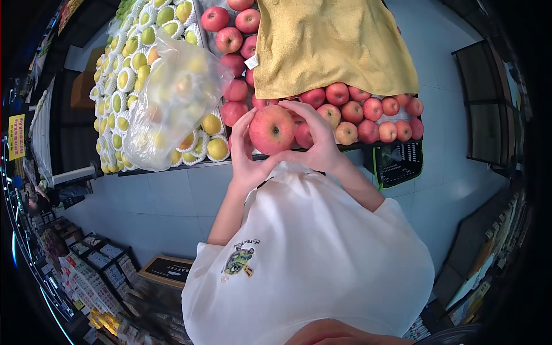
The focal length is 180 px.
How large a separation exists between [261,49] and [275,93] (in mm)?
142

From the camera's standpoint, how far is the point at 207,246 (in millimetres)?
362

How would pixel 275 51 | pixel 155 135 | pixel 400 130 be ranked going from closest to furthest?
pixel 155 135 → pixel 275 51 → pixel 400 130

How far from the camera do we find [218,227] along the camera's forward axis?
1.282 feet

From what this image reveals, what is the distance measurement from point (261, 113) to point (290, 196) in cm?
18.0

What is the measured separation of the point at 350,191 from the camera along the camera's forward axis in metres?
0.36

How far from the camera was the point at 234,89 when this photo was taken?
475 millimetres

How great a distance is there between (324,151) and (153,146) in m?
0.36

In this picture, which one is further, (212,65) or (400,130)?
(400,130)

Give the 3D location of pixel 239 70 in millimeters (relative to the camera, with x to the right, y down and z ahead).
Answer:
(-79, -261, 450)

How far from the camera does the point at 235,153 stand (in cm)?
31.3

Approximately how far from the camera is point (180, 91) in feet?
1.46

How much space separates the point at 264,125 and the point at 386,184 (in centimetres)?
118.5

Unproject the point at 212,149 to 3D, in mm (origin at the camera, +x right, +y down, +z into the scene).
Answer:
(-178, -41, 553)

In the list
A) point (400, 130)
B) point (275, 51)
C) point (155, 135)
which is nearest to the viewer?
point (155, 135)

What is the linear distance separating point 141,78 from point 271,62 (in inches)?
16.99

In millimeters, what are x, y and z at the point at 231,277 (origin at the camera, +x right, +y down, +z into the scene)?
(-54, 172, 220)

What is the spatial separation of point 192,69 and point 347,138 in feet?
1.66

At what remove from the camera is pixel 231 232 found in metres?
0.38

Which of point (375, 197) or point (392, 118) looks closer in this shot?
point (375, 197)

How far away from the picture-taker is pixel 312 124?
275 mm

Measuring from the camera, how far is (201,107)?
446 mm
